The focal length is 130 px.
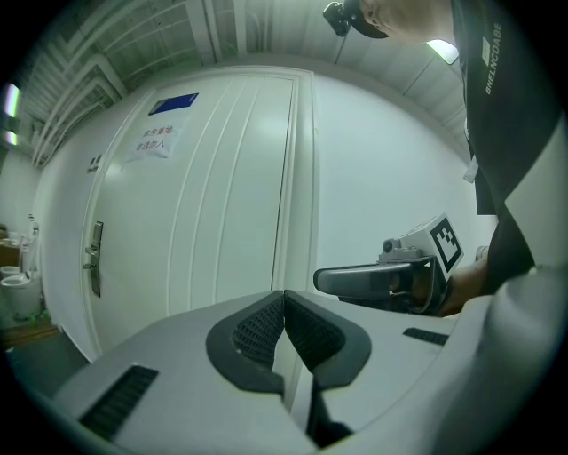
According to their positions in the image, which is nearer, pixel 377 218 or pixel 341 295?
pixel 341 295

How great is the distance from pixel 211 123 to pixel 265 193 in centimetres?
40.3

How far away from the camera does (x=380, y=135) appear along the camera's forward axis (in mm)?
488

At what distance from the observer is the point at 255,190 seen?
16.30 inches

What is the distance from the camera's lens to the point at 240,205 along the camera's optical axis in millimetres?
403

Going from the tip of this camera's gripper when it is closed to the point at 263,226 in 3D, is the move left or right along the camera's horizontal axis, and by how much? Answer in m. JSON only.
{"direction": "left", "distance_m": 0.072}

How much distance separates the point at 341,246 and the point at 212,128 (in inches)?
26.12

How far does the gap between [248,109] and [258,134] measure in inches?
6.67

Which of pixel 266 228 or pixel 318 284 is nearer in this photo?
pixel 318 284

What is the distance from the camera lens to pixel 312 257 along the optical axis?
0.398 metres

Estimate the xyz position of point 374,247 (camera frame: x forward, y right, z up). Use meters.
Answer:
(0.415, 0.317, -0.075)

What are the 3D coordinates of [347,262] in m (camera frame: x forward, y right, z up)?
(0.404, 0.205, -0.119)

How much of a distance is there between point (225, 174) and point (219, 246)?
0.237 m

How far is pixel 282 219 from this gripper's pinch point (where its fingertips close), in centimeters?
30.6

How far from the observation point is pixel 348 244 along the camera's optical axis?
41.2 centimetres

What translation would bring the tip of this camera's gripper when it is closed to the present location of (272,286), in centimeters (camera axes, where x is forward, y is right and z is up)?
(26.7, -4.5, -12.6)

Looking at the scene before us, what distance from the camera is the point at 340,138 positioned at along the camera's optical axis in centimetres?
47.1

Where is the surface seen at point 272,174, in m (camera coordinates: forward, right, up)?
(0.428, -0.041, 0.172)

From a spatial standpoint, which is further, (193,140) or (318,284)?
(193,140)

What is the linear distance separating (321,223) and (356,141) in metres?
0.400

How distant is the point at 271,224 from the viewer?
403 millimetres

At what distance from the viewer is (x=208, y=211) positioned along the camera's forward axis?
0.388m

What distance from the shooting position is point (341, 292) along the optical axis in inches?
5.22

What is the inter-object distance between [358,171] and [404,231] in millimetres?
303

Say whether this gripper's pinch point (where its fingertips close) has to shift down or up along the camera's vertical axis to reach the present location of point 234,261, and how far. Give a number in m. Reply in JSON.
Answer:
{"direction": "down", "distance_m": 0.052}
